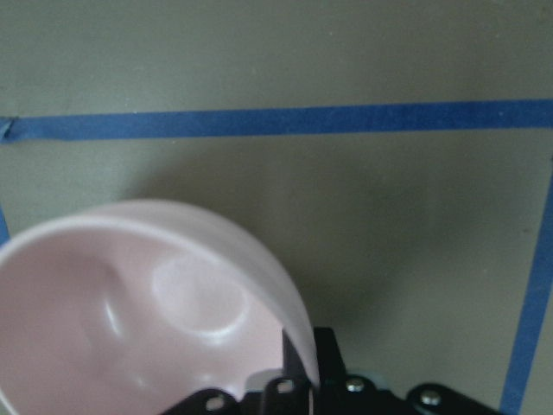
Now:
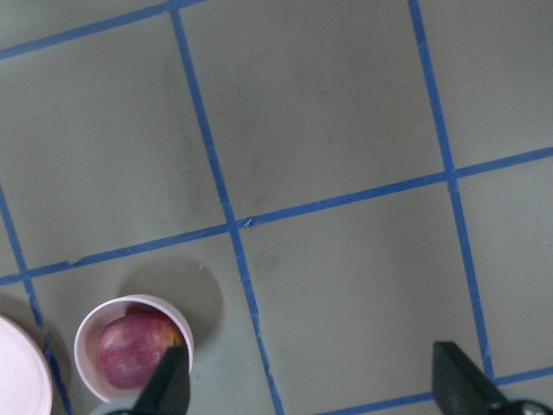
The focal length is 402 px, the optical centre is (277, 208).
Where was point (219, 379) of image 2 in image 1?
out of view
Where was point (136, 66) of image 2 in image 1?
out of view
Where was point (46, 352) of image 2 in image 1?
out of view
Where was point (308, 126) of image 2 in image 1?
out of view
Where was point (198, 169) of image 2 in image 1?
out of view
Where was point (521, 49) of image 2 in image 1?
out of view
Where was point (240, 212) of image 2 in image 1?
out of view
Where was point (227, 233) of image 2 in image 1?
out of view
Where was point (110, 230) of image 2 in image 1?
out of view
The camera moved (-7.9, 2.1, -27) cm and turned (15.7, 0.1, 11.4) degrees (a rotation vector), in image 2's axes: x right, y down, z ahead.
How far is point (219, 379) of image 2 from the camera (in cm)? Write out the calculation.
Same point in image 1: out of view, so can't triangulate
Estimated depth ~ 45.5 cm
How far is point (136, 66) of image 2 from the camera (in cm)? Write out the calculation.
Same point in image 1: out of view, so can't triangulate
Estimated depth ~ 41.7 cm
